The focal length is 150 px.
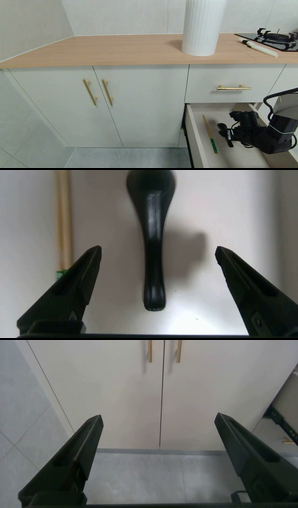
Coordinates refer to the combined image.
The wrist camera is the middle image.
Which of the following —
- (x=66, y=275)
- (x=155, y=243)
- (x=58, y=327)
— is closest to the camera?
(x=58, y=327)

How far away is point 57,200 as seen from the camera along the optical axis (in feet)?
0.501

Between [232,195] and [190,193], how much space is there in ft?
0.144

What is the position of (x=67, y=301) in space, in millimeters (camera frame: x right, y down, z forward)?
(-40, 23, 73)

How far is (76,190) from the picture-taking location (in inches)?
6.15

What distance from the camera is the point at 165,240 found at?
0.161 metres

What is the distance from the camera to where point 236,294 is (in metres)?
0.096

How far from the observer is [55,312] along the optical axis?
6.8 centimetres

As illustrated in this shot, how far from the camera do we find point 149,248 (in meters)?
0.150

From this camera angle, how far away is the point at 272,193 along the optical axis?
0.488 feet

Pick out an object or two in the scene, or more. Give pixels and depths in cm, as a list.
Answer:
- chopsticks [64,221]: 15.4 cm
- spoon [152,239]: 14.8 cm

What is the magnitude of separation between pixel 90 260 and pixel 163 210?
8.4 cm

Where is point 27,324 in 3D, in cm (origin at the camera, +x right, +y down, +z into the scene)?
(-5.1, 3.0, 6.2)

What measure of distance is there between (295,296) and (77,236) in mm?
221

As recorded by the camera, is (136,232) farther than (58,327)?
Yes

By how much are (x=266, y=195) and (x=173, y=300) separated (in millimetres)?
146

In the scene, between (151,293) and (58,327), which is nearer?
(58,327)

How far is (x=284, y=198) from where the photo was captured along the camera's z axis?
0.141 m
